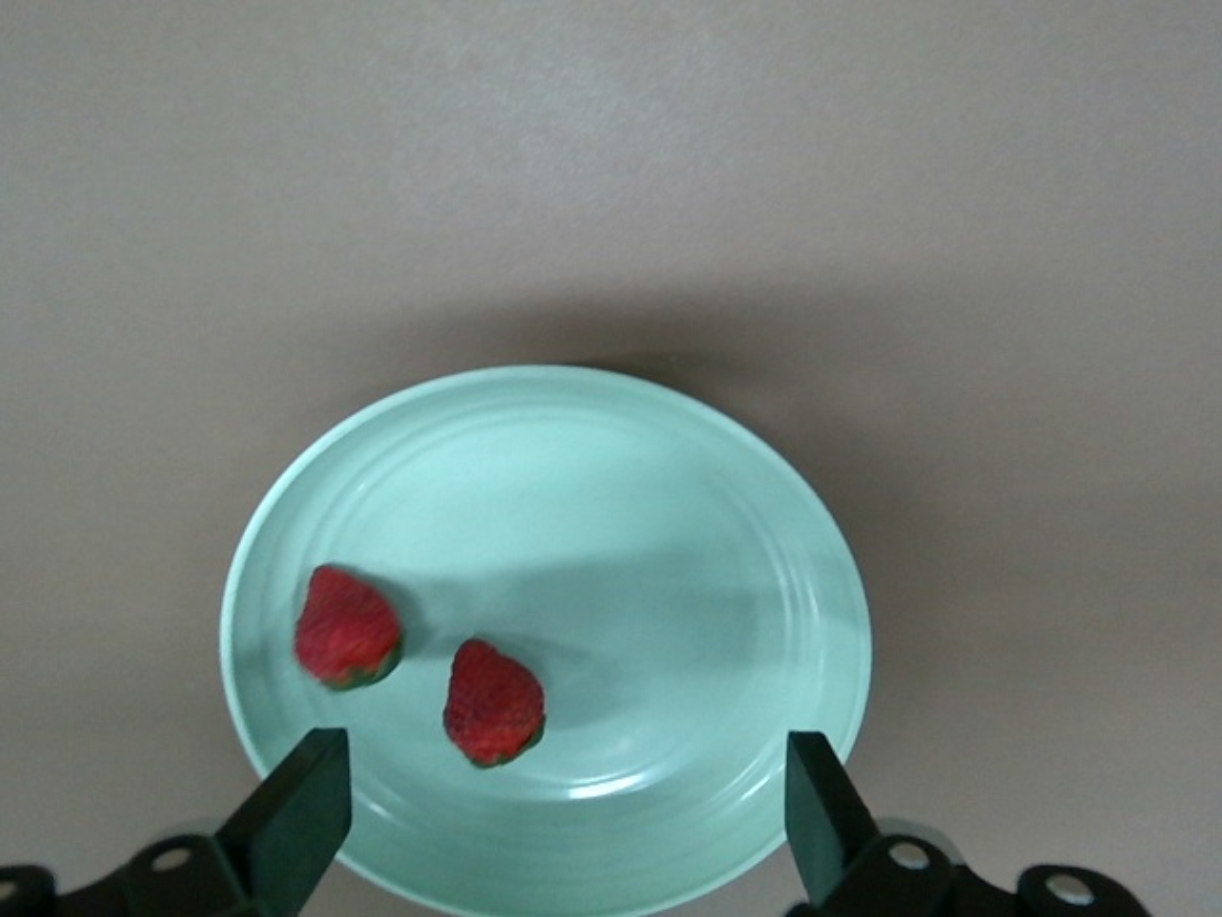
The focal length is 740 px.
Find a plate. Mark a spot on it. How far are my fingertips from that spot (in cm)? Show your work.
Where the fingertips would meet: pixel (570, 746), depth ≈ 16.4 cm
Plate: pixel (764, 518), depth ≈ 22.9 cm
Forward = object depth − fingertip depth = 22.9 − 16.4 = 6.5 cm
Right of the fingertips ≈ 5.6 cm
Down from the fingertips ≈ -4.6 cm
Total distance = √(forward² + right² + down²) = √(6.5² + 5.6² + (-4.6)²) = 9.7 cm
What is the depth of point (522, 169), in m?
0.207
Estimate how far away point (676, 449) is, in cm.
22.5
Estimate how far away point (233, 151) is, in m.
0.205
